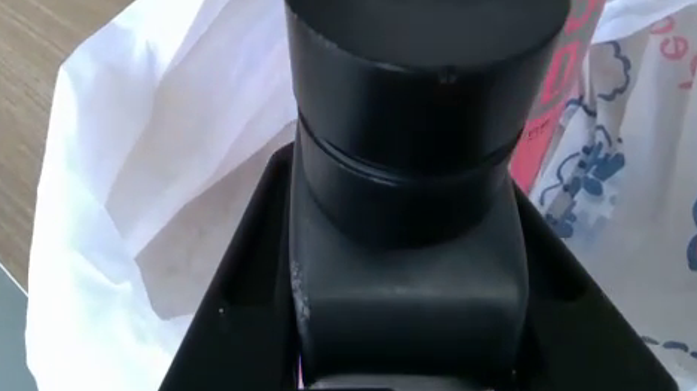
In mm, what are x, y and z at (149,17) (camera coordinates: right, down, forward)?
(-91, -82, 217)

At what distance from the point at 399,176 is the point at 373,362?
0.105 feet

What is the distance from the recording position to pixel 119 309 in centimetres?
14.1

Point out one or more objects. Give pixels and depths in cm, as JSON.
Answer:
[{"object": "bag", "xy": [145, 170], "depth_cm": 21.3}]

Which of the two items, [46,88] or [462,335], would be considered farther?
[46,88]

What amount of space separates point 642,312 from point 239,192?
6.74 inches

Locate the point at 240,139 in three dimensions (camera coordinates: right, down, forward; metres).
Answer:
(-0.052, -0.027, 0.233)

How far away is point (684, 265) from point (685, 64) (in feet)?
0.252

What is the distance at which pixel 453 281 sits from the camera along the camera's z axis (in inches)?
2.84

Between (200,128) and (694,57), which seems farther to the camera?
(200,128)

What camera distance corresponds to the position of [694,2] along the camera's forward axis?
0.175 m

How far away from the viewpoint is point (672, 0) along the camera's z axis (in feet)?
0.594

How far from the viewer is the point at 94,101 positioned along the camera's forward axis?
19.4 centimetres

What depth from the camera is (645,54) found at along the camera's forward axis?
19.9 cm

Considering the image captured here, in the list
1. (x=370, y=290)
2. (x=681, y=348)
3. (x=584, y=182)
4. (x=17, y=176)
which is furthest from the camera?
(x=17, y=176)

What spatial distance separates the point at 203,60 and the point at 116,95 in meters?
0.043

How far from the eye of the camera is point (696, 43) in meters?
0.183

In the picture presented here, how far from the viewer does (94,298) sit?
0.467 ft
